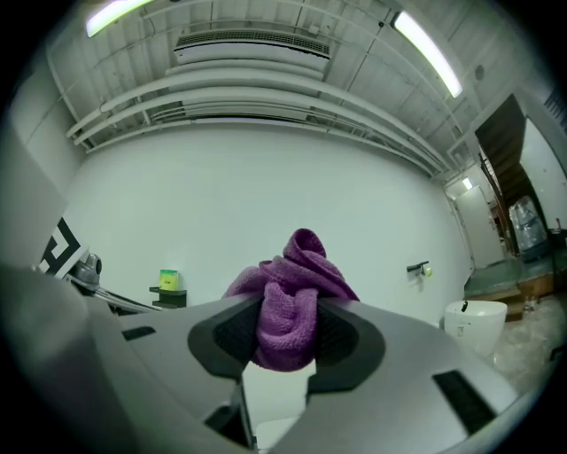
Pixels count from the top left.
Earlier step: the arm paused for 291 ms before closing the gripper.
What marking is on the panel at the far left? It has a bold black-and-white geometric pattern.
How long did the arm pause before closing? The arm paused for 291 ms.
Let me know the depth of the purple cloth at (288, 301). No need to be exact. Approx. 9 cm
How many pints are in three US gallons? There are 24 US pints in three US gallons.
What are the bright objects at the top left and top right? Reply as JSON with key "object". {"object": "ceiling lights"}
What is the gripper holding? The gripper is holding a purple cloth.
